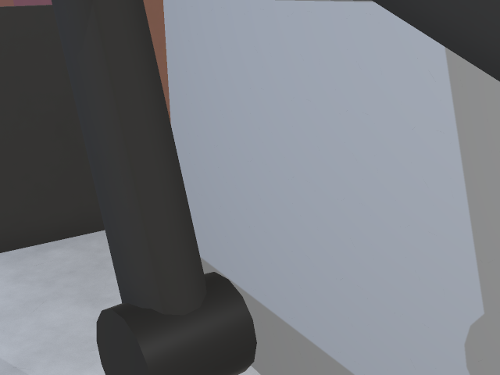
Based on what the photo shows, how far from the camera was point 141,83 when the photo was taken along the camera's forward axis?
0.344 m

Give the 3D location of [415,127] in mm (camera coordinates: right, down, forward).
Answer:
(127, -46, 481)

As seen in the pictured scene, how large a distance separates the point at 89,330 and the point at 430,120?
14.64 inches

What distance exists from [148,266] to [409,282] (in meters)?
0.258

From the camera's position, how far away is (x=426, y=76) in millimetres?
462

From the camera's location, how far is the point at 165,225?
0.346m

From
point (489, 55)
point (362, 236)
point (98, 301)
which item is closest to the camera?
point (489, 55)

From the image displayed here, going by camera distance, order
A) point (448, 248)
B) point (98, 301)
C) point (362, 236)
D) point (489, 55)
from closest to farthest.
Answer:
point (489, 55) < point (448, 248) < point (362, 236) < point (98, 301)

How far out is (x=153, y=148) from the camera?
13.60 inches

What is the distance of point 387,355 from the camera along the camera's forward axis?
0.561 m

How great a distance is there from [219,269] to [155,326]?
49.3 centimetres

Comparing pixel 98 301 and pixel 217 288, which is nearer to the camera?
pixel 217 288

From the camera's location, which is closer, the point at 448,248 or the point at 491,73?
the point at 491,73

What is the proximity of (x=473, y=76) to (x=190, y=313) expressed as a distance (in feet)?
0.814

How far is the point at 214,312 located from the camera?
358mm

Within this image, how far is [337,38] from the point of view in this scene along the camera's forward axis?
1.775ft

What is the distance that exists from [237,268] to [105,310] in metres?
0.436

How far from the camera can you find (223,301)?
36.5cm

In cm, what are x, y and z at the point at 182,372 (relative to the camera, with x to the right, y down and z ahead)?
(-3.7, 10.0, 33.9)

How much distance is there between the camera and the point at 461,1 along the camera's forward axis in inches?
5.51

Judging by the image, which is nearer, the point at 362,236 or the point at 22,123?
the point at 362,236

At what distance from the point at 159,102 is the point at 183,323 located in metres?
0.124

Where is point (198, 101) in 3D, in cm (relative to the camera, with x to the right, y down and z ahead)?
(-6.6, -11.0, 79.7)
